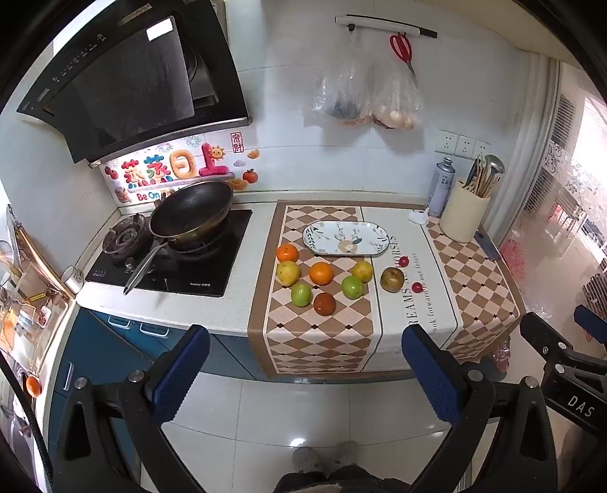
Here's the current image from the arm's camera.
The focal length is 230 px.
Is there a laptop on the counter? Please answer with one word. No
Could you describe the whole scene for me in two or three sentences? This is a wide-angle view of a kitchen with white walls, blue cabinets and a pale tiled floor. A black range hood hangs above the cooktop on the left, while the counter to the right has a brown and cream checkered cloth with fruit, a decorated tray and a container of utensils. Plastic bags and red-handled scissors hang from a rack on the wall, and black gripper arms with blue pads reach in from below.
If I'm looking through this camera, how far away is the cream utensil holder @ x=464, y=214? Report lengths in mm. 655
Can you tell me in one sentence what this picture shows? It shows a kitchen counter with a dark pan on a black cooktop and several pieces of fruit around a patterned tray on a checkered cloth, with black robotic grippers in the foreground.
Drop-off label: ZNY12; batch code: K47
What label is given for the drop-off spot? ZNY12
